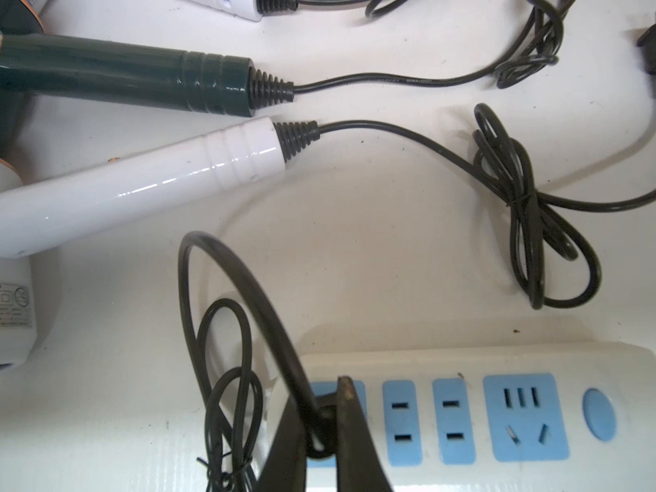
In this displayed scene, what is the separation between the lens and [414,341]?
16.8cm

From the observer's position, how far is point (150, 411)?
0.158 m

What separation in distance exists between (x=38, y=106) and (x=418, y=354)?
31.1cm

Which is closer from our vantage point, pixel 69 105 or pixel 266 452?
pixel 266 452

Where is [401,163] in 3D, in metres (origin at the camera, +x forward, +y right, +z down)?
(0.192, 0.050, -0.053)

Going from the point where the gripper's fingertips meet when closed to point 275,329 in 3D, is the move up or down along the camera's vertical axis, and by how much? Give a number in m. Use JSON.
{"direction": "up", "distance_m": 0.026}

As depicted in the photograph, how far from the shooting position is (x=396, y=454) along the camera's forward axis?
128mm

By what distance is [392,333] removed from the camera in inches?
6.64

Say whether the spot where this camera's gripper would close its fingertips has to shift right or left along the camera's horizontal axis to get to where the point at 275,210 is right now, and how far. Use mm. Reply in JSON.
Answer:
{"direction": "left", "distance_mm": 31}

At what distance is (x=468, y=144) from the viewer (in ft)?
0.642

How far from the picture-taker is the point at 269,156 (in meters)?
0.159

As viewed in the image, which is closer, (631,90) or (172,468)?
(172,468)

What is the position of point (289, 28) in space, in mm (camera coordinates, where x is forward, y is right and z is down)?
(216, -31, -162)

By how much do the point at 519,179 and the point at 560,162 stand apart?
0.057m

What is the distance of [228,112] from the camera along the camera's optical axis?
0.179 meters

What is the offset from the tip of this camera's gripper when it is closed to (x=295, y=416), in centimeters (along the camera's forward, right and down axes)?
(-1.9, -0.5, -0.5)

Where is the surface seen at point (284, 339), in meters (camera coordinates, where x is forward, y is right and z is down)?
(0.083, -0.013, 0.026)

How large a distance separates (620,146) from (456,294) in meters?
0.152

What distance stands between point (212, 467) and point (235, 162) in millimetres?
156

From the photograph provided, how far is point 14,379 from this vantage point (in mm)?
160

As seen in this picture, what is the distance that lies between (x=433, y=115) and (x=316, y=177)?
0.308 ft

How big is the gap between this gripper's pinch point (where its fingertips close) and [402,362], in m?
0.060

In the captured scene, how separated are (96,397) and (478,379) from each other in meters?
0.214

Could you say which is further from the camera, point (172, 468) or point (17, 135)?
point (17, 135)

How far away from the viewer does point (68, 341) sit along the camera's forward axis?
16.5cm
